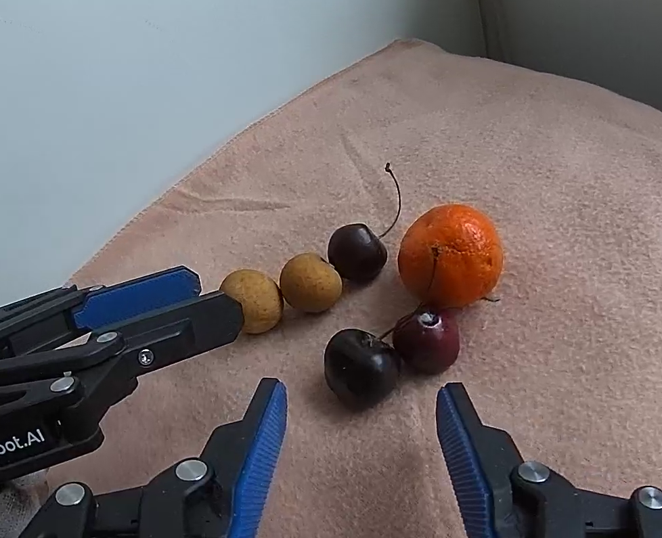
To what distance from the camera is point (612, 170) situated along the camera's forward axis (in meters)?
0.172

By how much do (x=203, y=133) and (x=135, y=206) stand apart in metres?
0.067

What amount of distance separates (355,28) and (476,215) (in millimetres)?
241

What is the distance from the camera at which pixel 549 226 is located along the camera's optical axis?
16.5 cm

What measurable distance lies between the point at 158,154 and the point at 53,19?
11.8cm

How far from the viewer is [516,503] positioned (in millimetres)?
65

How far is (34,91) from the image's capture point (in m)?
0.176

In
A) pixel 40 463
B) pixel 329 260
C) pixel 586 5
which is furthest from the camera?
pixel 586 5

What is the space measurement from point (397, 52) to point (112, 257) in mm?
274

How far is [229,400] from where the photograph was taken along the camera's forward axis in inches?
6.35

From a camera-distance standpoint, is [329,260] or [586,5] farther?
[586,5]

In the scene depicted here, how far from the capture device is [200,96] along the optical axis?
0.827 ft

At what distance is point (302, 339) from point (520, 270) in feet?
0.308

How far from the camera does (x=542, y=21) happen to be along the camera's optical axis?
1.083 ft

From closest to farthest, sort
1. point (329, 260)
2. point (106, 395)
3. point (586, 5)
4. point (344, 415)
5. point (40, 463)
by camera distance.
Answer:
point (40, 463), point (106, 395), point (344, 415), point (329, 260), point (586, 5)

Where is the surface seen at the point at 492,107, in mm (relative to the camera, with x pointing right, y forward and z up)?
(99, 233, 102)

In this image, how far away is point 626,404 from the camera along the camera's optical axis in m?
0.109

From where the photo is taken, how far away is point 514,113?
223 mm

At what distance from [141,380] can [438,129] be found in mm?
213

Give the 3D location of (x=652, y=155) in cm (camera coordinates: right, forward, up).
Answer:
(17.0, 16.9, 6.4)

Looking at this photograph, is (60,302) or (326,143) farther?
(326,143)

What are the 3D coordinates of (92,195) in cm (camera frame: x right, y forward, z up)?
(-15.2, 23.1, 4.8)
